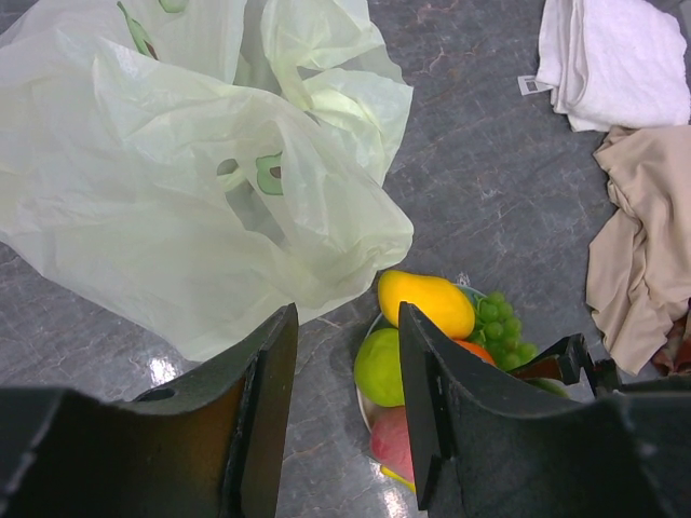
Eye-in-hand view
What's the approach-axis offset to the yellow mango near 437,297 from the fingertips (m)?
0.16

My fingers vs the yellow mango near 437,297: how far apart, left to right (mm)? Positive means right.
+87

